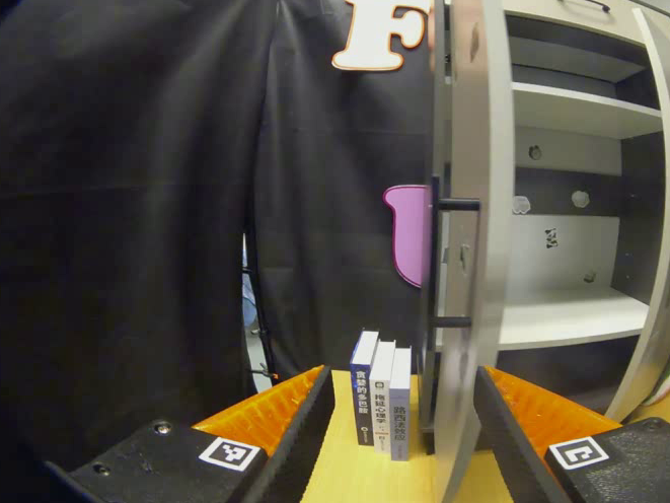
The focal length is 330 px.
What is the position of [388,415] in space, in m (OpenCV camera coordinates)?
(0.086, 0.362, 0.551)

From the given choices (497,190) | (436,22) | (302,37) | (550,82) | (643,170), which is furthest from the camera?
(302,37)

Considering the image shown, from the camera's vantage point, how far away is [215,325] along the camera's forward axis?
679mm

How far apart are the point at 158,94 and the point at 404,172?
1.933ft

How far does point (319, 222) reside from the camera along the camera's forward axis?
0.816m

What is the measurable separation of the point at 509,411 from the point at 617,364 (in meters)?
0.791

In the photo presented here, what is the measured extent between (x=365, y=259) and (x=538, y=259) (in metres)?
0.431

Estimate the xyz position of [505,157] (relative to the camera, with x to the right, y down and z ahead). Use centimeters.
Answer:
(9.6, -6.1, 15.9)

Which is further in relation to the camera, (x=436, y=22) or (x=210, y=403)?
(x=210, y=403)

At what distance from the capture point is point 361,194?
788 millimetres

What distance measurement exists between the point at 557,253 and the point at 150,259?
0.862 metres

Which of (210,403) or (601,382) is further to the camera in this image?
(210,403)

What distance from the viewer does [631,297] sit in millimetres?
512

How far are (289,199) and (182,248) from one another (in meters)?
0.314

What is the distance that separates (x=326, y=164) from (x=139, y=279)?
52.4 cm

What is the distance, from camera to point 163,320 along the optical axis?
546mm

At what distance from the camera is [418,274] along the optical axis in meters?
0.807

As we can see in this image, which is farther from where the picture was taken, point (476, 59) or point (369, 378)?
point (369, 378)

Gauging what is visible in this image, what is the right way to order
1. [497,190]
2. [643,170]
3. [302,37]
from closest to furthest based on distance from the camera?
[497,190], [643,170], [302,37]

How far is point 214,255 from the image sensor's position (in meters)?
0.664

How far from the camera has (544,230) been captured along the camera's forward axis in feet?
2.071

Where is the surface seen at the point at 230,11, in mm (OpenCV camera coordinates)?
(-283, -594, 516)

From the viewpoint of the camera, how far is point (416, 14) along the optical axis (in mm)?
607
